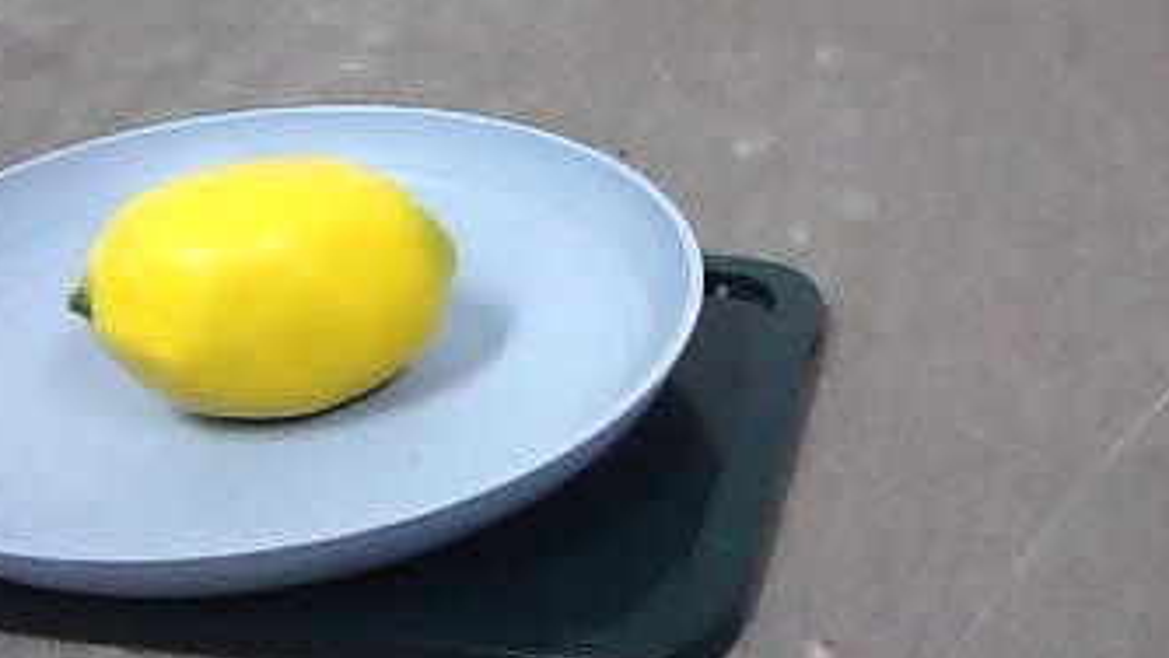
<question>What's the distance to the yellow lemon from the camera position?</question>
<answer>Approximately 32.4 centimeters.</answer>
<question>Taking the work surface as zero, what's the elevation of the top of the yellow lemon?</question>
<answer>Its top is 6.1 centimeters up.</answer>
